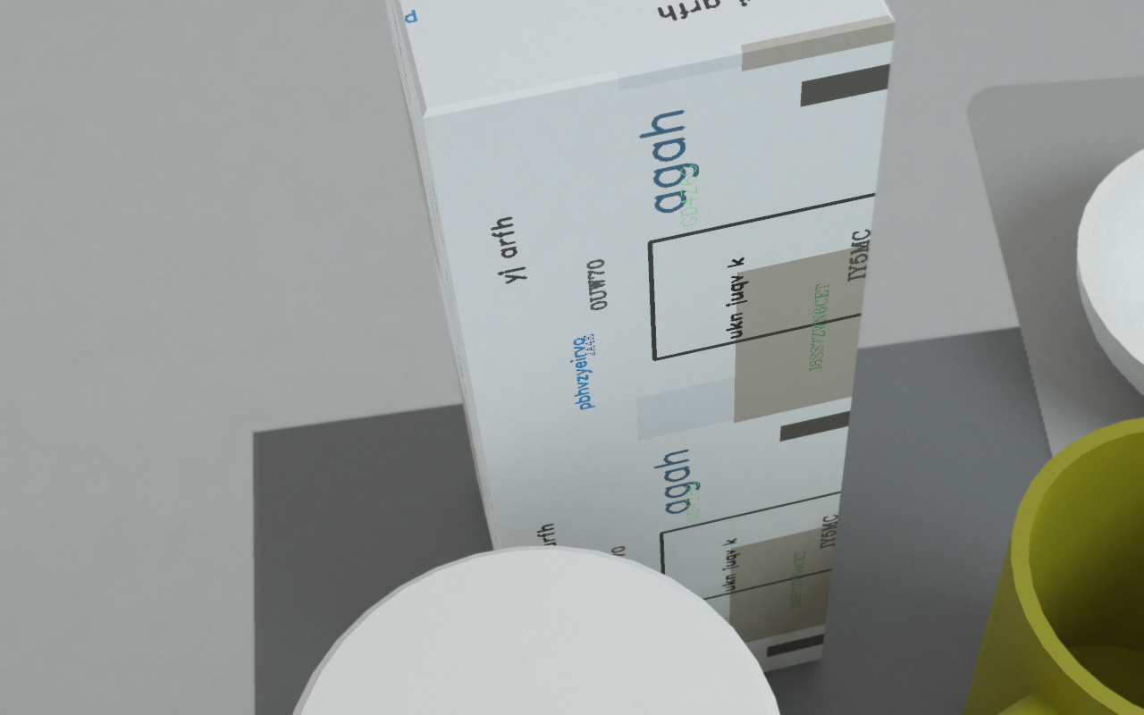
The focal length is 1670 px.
> Give me the depth of pixel (958, 623). Use a full sentence.
The scene depth at pixel (958, 623) is 38 cm.
> For this image, determine the depth of pixel (433, 95). Use a full sentence.
Seen from the camera, pixel (433, 95) lies at a depth of 22 cm.
> What's the length of the vector from pixel (958, 623) to pixel (996, 96)? Use a full sentence.
Pixel (996, 96) lies at a distance from pixel (958, 623) of about 17 cm.
> How far back from the lens is pixel (693, 320)? Use a full sentence.
The z-distance from the camera to pixel (693, 320) is 27 cm.
> the depth at pixel (434, 660)? Use a full sentence.
Pixel (434, 660) sits 26 cm from the camera.
> whats closer to the camera pixel (595, 224) or pixel (996, 96)
Use a full sentence.
When pixel (595, 224) and pixel (996, 96) are compared by distance to the camera, the closer is pixel (595, 224).
> What is the direct line distance between pixel (433, 95) and pixel (595, 224)? Use a full sentence.
Going straight from pixel (433, 95) to pixel (595, 224) covers 3 cm.
> What depth would a depth sensor at the camera report for pixel (763, 315)? Use a full sentence.
The photo places pixel (763, 315) at a depth of 27 cm.
